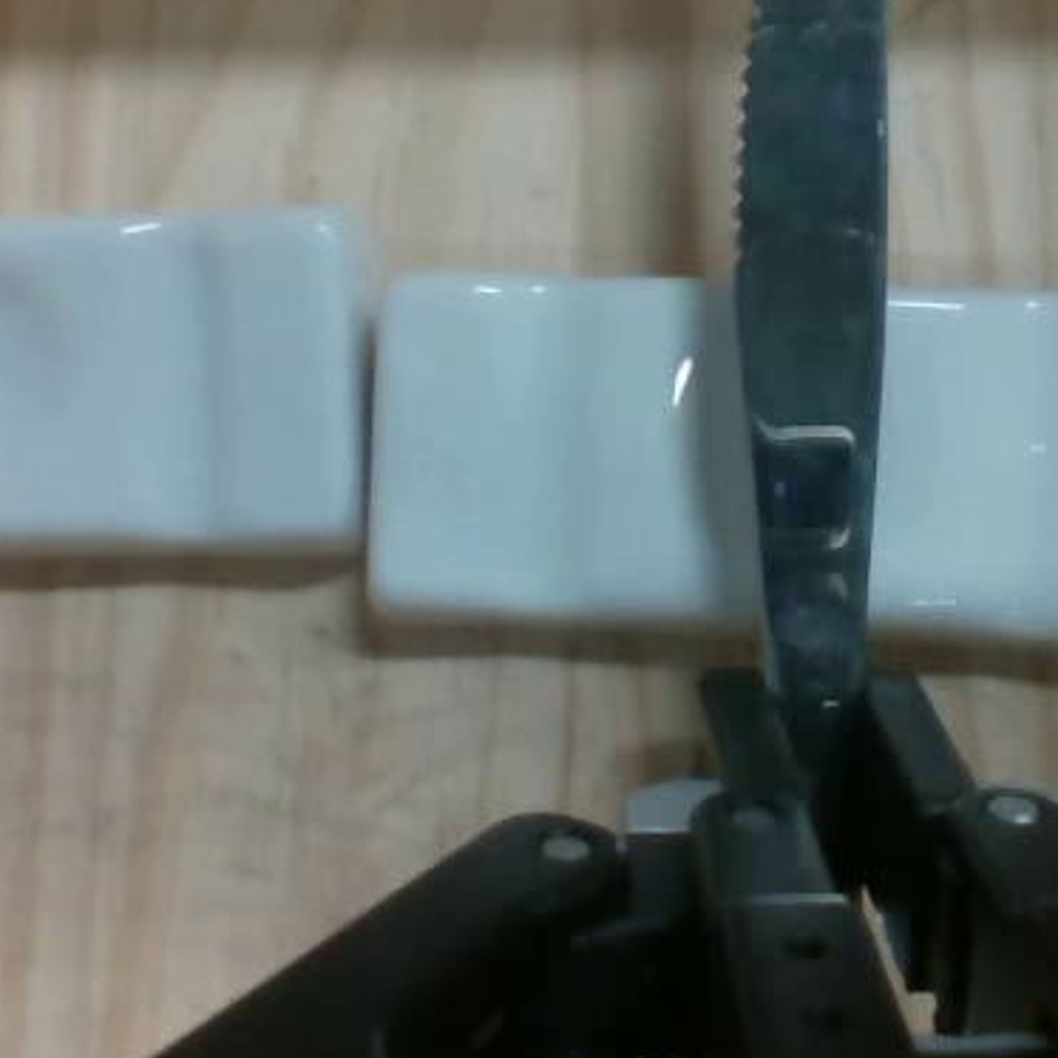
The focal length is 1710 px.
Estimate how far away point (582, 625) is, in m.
0.22
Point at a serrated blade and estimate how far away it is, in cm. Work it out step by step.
Position in the image: (818, 69)
Edge pixels: (743, 251), (887, 257)
Size in the image = √((887 - 743)² + (257 - 251)²) = 144 px
Real size ≈ 1.5 cm
Distance from the camera = focal length × real size / size in the image = 1710 × 1.5 / 144 = 17.8 cm
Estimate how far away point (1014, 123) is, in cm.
24.4
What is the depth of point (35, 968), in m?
0.23
